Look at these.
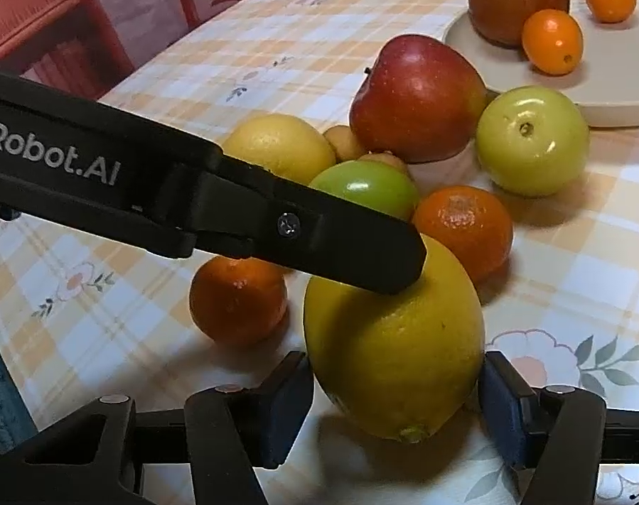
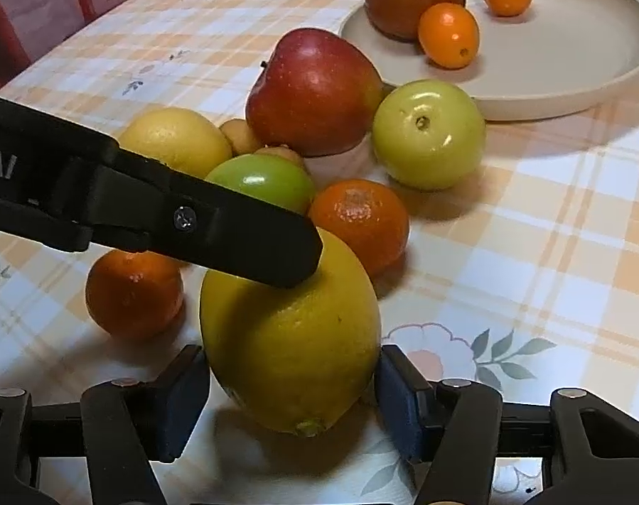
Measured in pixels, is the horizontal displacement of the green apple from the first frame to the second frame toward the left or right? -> Left.
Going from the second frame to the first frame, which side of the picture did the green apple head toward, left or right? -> Right.
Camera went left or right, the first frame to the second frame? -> Right.
